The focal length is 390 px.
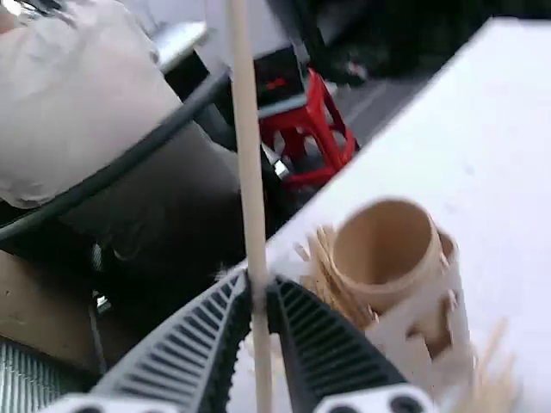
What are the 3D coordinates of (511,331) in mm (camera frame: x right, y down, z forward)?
(217, 114, 360)

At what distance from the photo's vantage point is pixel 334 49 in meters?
2.41

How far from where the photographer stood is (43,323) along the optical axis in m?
1.18

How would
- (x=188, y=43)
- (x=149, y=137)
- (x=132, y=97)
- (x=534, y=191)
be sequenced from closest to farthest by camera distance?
1. (x=534, y=191)
2. (x=149, y=137)
3. (x=132, y=97)
4. (x=188, y=43)

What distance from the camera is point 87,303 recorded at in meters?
1.45

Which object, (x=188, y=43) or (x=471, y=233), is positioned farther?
(x=188, y=43)

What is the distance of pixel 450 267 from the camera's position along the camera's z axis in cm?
25.4

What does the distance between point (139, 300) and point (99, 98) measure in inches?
16.27

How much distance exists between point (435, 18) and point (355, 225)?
80.73 inches

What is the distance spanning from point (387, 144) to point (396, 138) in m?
0.02

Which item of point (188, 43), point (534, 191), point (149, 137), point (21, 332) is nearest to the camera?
point (534, 191)

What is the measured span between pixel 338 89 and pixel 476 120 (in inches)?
72.32

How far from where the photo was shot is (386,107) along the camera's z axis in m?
1.96

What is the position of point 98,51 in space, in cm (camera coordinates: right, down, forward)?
(-32.8, -28.9, 72.1)

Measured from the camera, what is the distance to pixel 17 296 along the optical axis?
1.17 m

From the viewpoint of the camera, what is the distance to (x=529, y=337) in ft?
1.15

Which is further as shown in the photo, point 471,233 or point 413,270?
point 471,233

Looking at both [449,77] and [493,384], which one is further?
[449,77]

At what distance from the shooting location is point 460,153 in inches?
20.69

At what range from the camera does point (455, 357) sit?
1.069 ft

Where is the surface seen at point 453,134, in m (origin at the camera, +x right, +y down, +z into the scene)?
(0.251, -0.104, 0.553)

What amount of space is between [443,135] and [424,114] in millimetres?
63

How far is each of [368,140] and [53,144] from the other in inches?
56.78
